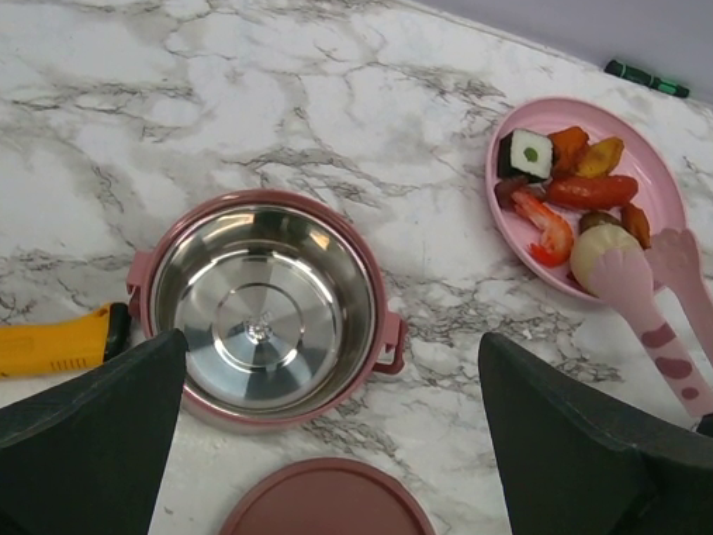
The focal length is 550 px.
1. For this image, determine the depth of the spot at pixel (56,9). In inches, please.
17.0 inches.
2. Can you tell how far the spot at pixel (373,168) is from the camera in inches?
18.0 inches.
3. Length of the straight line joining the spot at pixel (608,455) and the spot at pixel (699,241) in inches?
21.4 inches.
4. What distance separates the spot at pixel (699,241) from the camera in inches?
20.8 inches.
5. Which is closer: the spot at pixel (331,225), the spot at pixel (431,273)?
The spot at pixel (331,225).
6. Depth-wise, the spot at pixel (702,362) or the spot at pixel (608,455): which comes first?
The spot at pixel (608,455).
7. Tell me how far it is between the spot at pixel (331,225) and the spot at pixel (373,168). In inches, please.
4.5 inches.
